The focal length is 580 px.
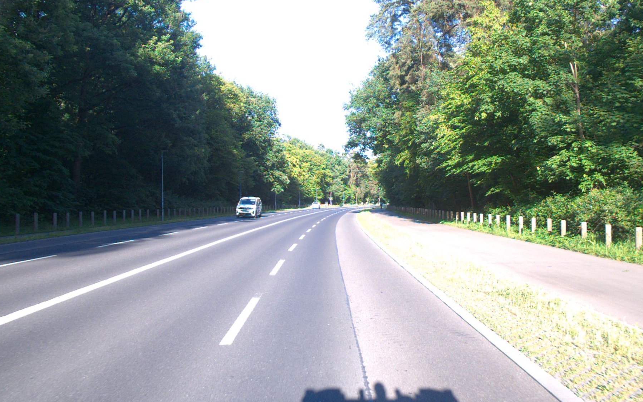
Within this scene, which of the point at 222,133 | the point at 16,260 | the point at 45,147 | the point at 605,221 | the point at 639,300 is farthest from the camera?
the point at 222,133

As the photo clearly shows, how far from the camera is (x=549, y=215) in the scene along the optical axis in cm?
2362

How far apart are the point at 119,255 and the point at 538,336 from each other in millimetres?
11654

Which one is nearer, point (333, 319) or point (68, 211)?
point (333, 319)

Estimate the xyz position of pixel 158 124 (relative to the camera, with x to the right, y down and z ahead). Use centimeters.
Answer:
(-1184, -528, 4225)

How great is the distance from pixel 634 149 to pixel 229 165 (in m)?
58.0

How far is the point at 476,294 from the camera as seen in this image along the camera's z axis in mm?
9680

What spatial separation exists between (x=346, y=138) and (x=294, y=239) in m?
42.1

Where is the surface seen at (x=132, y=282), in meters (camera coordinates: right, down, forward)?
(-3.46, 1.42, 10.66)

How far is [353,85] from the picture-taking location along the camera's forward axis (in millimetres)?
63515

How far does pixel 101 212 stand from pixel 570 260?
114 ft

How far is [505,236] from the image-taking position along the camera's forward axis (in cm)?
2470

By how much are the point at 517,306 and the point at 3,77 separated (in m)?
18.1

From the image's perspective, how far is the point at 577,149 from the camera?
2171cm

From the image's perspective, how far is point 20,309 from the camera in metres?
8.02

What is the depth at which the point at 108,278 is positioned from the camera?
1099cm

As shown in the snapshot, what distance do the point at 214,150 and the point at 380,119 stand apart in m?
21.6

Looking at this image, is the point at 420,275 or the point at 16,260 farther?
the point at 16,260

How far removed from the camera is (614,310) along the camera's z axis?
8.12 metres

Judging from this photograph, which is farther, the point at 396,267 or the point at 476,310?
the point at 396,267

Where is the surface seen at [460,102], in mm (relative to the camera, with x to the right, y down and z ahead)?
(7330, -4987, 30416)

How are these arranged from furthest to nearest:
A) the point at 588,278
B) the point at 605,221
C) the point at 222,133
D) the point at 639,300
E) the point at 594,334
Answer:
the point at 222,133
the point at 605,221
the point at 588,278
the point at 639,300
the point at 594,334

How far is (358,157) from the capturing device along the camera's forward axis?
238ft
